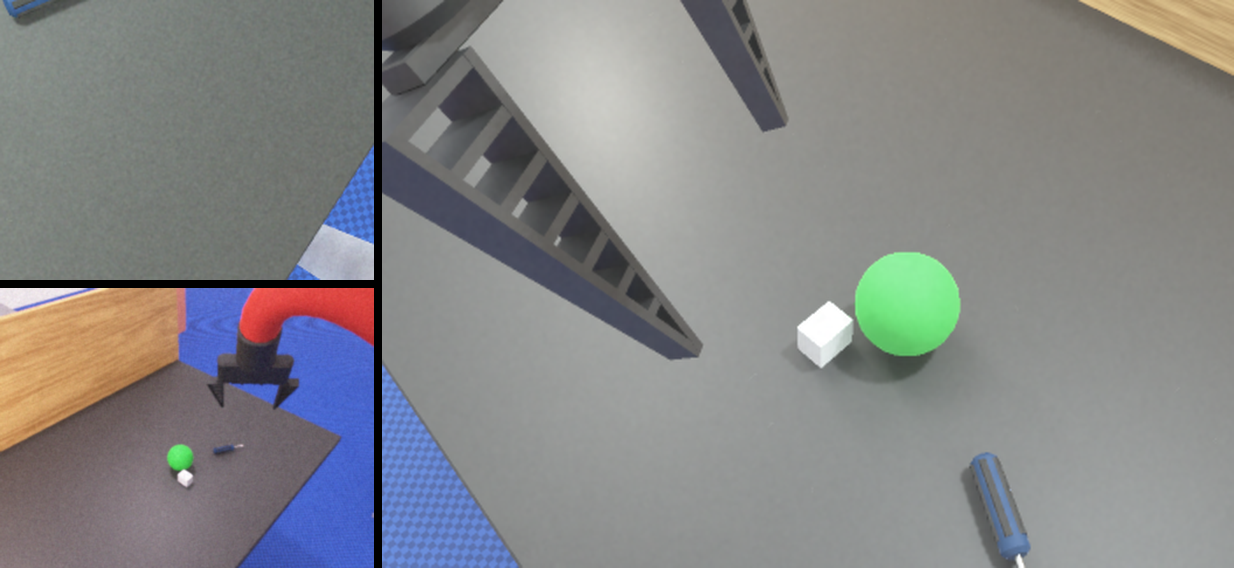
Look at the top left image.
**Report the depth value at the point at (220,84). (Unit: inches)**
The depth is 16.6 in.

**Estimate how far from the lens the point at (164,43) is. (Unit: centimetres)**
41.7 cm.

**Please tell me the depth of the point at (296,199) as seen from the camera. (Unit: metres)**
Approximately 0.430 m.

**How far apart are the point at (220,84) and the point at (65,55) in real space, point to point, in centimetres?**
About 10.8 cm.

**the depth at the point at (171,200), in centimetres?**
41.9 cm or so.

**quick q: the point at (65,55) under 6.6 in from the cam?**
No.

